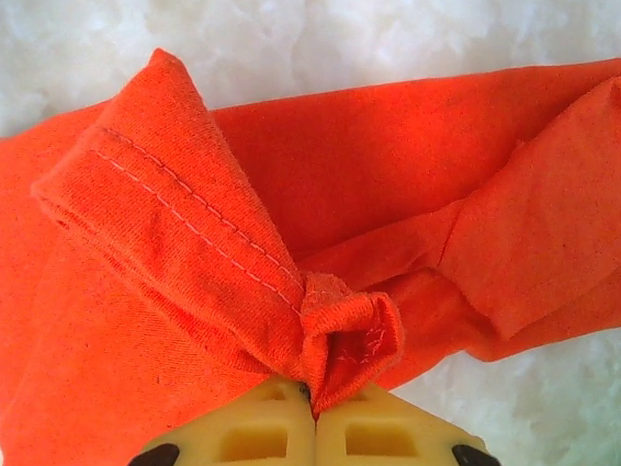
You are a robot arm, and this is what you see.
Point <407, 71> is at a depth of 22.8 centimeters.
Point <372, 31> is at a depth of 22.0 centimeters.
Point <71, 65> is at a depth of 18.6 centimeters.
Point <472, 193> is at a depth of 22.7 centimeters.
Point <322, 41> is at a depth of 21.4 centimeters.
Point <458, 112> is at a depth of 23.2 centimeters.
Looking through the camera, point <10, 273> is about 14.2 centimeters away.
Straight-line distance, point <71, 65> to point <407, 71>: 16.1 centimeters.
